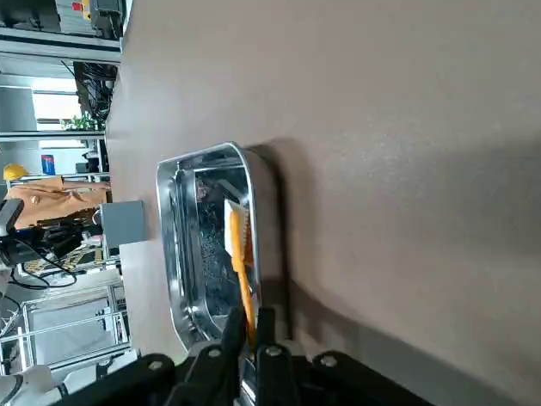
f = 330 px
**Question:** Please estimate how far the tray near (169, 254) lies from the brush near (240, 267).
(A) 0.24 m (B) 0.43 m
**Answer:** A

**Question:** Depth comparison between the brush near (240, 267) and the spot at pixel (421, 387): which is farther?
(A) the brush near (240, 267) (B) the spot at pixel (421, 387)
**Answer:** A

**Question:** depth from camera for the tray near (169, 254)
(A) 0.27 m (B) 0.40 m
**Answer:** B

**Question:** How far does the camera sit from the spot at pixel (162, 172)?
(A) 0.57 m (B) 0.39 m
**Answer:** B

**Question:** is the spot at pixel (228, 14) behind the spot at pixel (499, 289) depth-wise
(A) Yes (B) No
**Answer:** A

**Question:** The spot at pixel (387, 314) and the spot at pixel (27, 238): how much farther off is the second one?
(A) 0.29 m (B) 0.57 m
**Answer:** B

